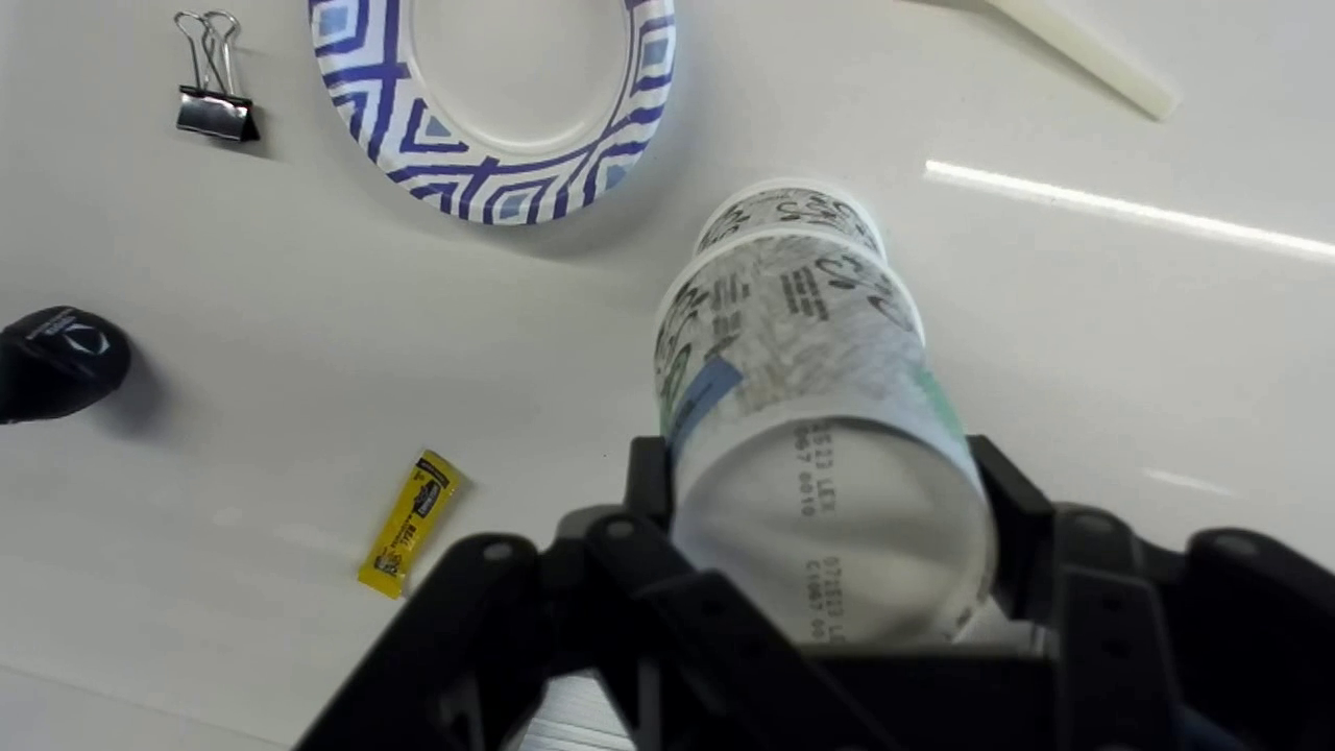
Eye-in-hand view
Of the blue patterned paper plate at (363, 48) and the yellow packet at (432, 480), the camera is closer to the blue patterned paper plate.
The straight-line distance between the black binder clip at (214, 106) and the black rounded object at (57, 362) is 0.160 m.
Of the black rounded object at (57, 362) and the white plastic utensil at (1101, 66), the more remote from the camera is the black rounded object.
